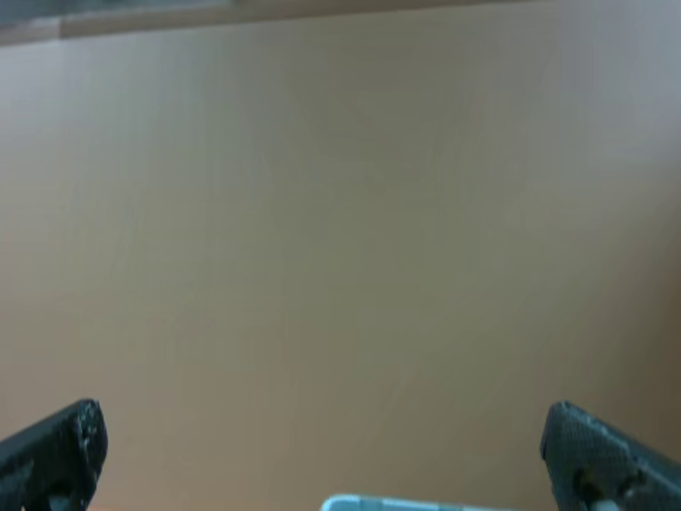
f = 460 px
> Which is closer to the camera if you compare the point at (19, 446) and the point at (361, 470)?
point at (19, 446)
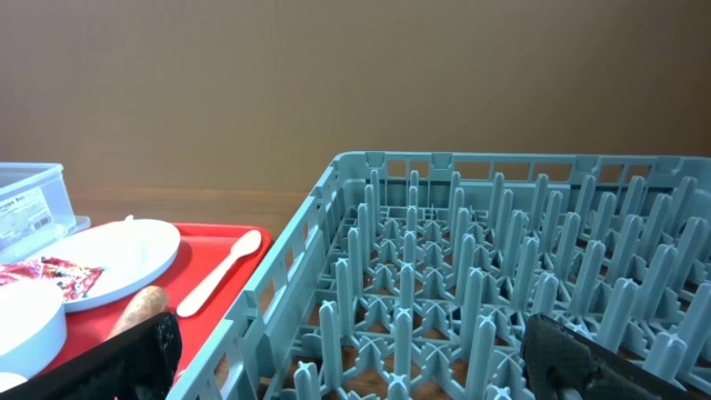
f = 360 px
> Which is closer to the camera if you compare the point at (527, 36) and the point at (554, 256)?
point at (554, 256)
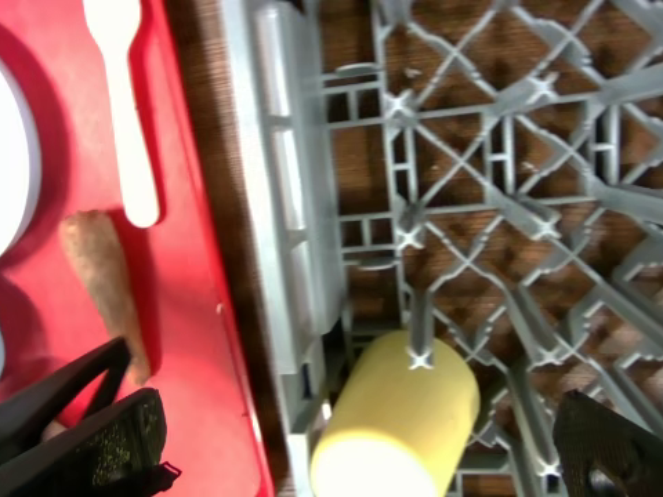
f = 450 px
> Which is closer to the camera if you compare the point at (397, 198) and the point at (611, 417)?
point at (611, 417)
